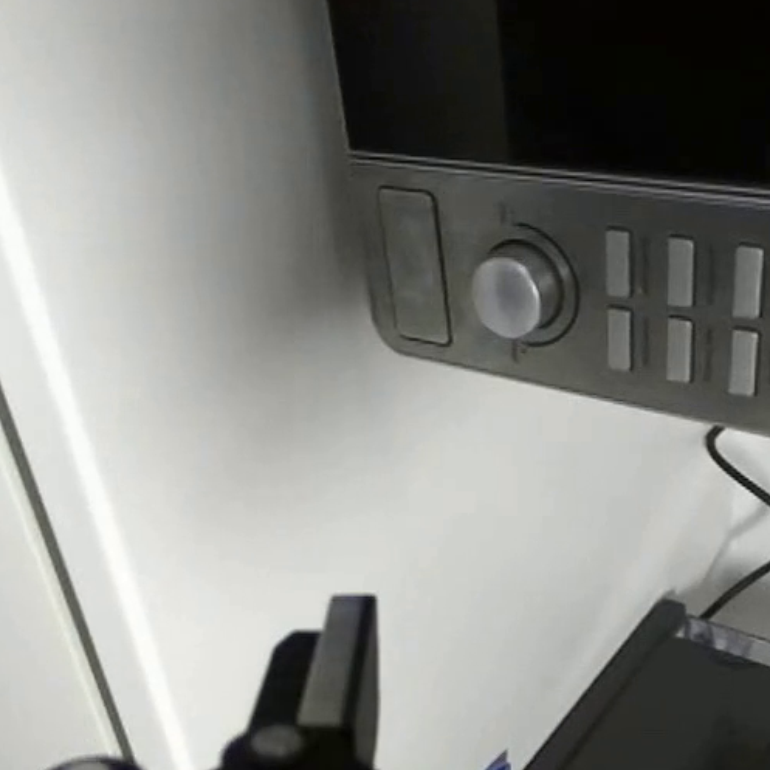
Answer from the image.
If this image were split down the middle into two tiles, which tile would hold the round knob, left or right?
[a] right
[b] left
[a]
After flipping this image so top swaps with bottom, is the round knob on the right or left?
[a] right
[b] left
[a]
